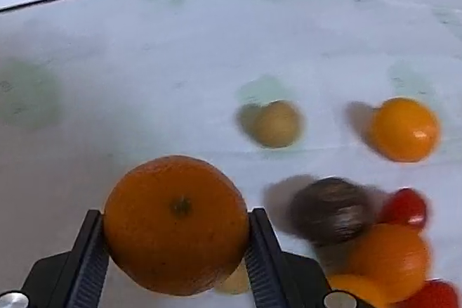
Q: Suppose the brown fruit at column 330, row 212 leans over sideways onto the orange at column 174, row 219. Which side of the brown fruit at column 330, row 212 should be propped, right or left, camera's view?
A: Left.
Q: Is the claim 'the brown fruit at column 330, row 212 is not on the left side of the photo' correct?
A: Yes.
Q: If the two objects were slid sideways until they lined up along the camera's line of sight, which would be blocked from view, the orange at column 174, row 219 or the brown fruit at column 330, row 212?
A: The brown fruit.
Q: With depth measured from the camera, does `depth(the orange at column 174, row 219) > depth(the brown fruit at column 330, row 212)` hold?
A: No.
